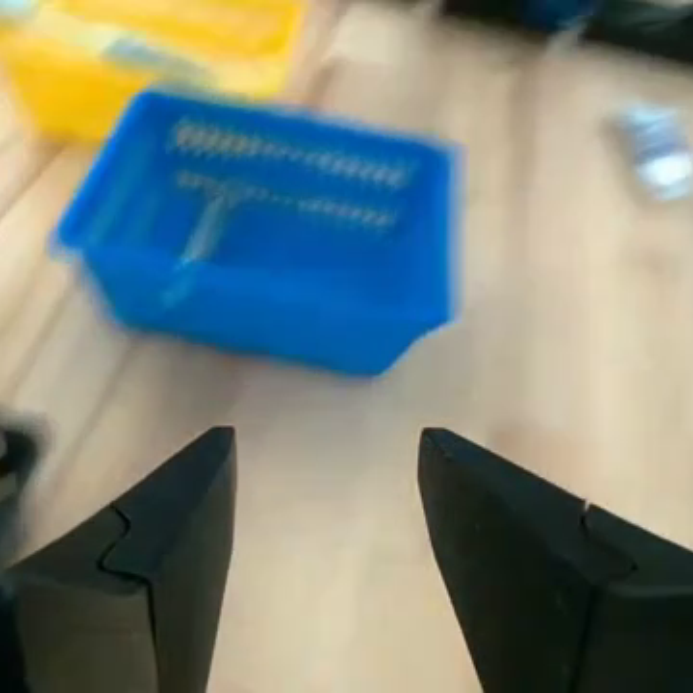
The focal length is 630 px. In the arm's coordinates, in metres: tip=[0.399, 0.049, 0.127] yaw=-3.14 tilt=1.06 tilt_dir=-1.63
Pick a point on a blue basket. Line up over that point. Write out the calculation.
Blue basket: at (258, 220)
Where the gripper would land: (265, 661)
Offset right in the image ~ -0.008 m
Offset up in the image ~ 0.209 m
Image right, in the arm's axes = (cos(yaw), sin(yaw)) = (cos(-3.14), sin(-3.14)) = (-1.000, -0.002)
Image up, in the arm's axes = (-sin(yaw), cos(yaw)) = (0.002, -1.000)
Move = offset right * image right + offset up * image up = -0.008 * (-1.000, -0.002) + 0.209 * (0.002, -1.000) = (0.008, -0.209) m
Target = tip + move = (0.399, 0.049) + (0.008, -0.209) = (0.407, -0.160) m
Distance to move = sqrt(0.008**2 + (-0.209)**2) = 0.209 m
Lined up before moving (within 0.02 m)? 0.209 >= 0.02, so no
